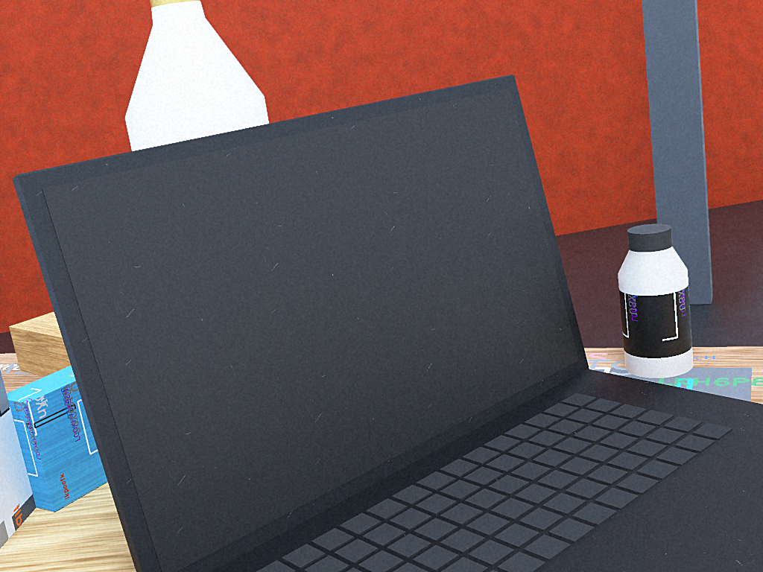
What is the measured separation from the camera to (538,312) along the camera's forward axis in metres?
0.639

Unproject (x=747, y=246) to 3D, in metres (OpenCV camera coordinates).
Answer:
(1.438, -0.154, 3.680)

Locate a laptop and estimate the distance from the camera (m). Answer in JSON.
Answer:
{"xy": [370, 358], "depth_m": 0.547}

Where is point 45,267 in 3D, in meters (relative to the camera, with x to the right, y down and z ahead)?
(-0.157, -0.009, 0.436)

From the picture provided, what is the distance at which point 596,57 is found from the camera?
416.9 cm

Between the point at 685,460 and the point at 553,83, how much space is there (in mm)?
3835

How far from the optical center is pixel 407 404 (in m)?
0.561

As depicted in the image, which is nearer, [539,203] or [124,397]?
[124,397]

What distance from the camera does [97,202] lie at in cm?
45.2

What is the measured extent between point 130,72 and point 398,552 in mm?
3723

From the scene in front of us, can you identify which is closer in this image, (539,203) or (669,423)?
(669,423)

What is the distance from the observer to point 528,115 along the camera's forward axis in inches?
164.67

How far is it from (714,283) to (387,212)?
9.702 ft

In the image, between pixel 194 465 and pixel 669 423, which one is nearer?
pixel 194 465

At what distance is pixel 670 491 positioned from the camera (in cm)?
48.4

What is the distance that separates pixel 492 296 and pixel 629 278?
110 mm

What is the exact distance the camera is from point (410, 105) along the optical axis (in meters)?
0.584

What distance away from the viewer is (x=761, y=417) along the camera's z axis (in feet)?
1.813
